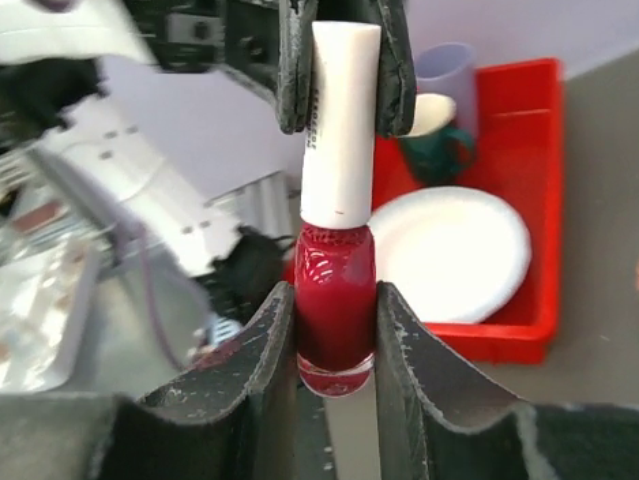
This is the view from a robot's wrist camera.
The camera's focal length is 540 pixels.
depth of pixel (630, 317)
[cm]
49.8 cm
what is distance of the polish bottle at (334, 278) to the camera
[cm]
11.8 cm
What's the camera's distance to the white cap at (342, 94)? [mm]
108 mm
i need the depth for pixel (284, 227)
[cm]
79.6 cm
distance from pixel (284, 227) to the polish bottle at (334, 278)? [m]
0.681 m
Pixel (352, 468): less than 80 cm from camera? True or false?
true
